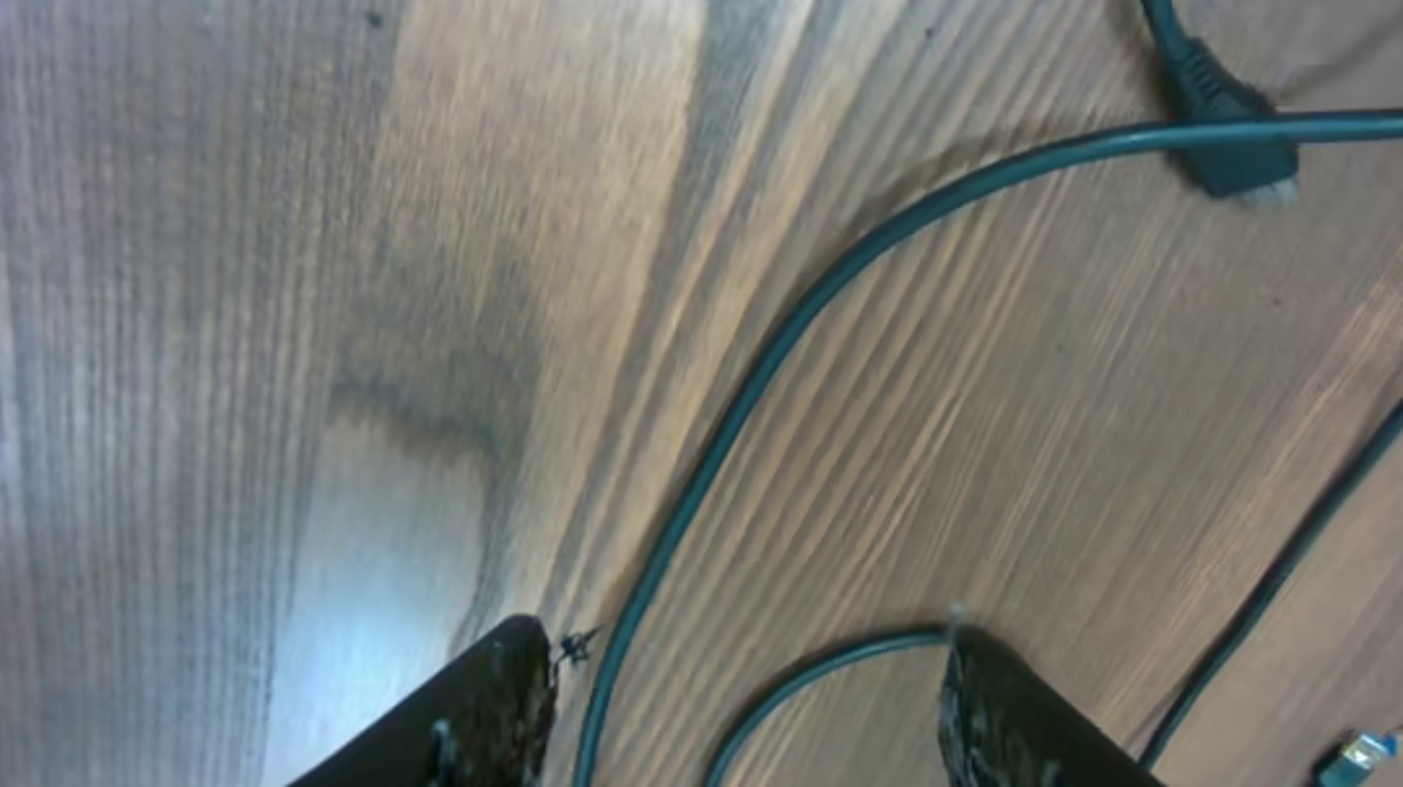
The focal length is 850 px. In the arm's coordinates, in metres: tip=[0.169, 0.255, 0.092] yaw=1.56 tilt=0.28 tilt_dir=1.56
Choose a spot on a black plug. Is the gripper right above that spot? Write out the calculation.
Black plug: pixel (1243, 170)
Spot straight below the gripper: (619, 310)
Offset right in the picture ≈ 0.161 m
Offset up in the picture ≈ 0.025 m
Picture right, in the arm's axes = (cos(yaw), sin(yaw)) = (cos(1.56), sin(1.56)) = (0.011, 1.000)
Picture up, in the arm's axes = (-sin(yaw), cos(yaw)) = (-1.000, 0.011)
Move = offset right * picture right + offset up * picture up = 0.161 * (0.011, 1.000) + 0.025 * (-1.000, 0.011) = (-0.023, 0.161) m
Target = tip + move = (0.169, 0.255) + (-0.023, 0.161) = (0.146, 0.416) m
Length of the move = sqrt((-0.023)^2 + 0.161^2) = 0.163 m
Lined up (within 0.02 m)? 0.163 >= 0.02, so no
